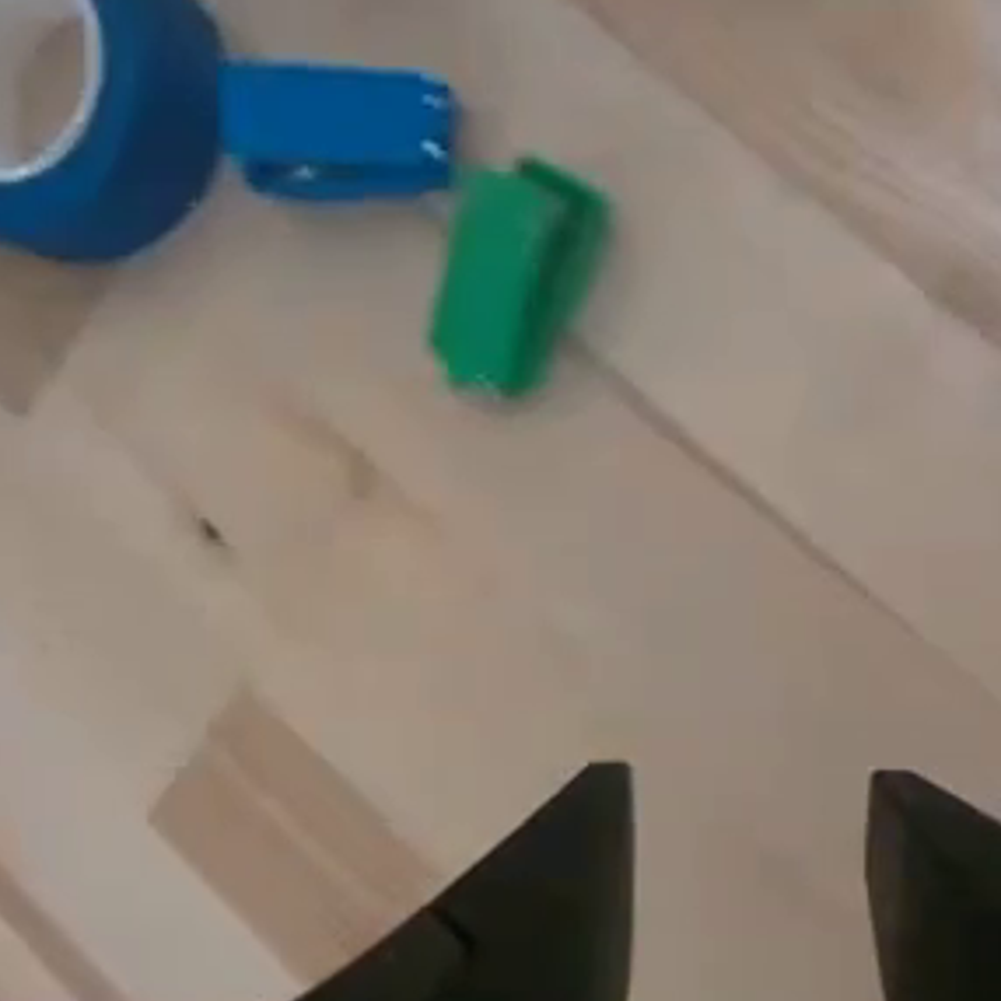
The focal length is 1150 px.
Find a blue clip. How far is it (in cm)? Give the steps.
Location: (337, 134)
Edges: (225, 133), (456, 133)
Size in the image = 456 - 225 = 231 px
Real size ≈ 3.8 cm
Depth = focal length × real size / size in the image = 1150 × 3.8 / 231 = 18.9 cm
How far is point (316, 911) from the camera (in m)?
0.228
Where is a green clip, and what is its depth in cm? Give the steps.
Location: (530, 232)
Edges: (493, 391), (547, 163)
Size in the image = √((547 - 493)² + (391 - 163)²) = 234 px
Real size ≈ 3.9 cm
Depth = focal length × real size / size in the image = 1150 × 3.9 / 234 = 19.2 cm
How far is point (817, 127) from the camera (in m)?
0.193
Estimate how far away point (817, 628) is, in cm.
19.9
